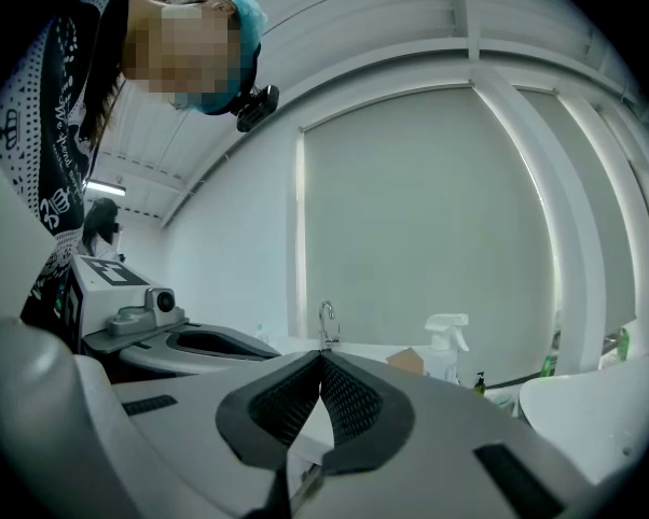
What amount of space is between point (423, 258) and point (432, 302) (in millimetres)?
224

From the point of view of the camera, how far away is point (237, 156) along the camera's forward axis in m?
1.54

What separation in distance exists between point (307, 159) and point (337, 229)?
723 mm

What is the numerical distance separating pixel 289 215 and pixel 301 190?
288 millimetres

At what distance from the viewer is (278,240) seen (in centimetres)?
100.6

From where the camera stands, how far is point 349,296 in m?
0.90

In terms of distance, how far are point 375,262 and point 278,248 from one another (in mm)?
594

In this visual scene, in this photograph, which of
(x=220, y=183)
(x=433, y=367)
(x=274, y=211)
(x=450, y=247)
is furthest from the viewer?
(x=220, y=183)

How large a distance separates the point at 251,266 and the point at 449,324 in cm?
114.2

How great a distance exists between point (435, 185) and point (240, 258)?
1.39 m

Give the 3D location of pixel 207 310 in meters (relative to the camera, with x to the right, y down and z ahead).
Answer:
(-1.159, 0.494, 1.335)

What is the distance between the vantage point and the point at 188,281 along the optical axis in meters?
1.68

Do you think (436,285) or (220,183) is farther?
(220,183)

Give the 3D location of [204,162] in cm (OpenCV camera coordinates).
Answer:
(-166.3, -138.9, 176.3)

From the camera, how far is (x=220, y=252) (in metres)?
1.34

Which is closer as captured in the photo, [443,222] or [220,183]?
[443,222]

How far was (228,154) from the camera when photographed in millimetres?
1654

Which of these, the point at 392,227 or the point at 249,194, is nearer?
the point at 392,227

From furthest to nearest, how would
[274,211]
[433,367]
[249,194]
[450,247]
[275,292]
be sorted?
[249,194]
[274,211]
[275,292]
[450,247]
[433,367]

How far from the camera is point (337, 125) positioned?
1.16 meters

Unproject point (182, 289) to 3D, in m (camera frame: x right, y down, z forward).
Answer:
(-1.952, 0.381, 1.762)

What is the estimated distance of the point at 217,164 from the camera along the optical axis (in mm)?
1754

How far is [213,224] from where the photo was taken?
4.909 feet
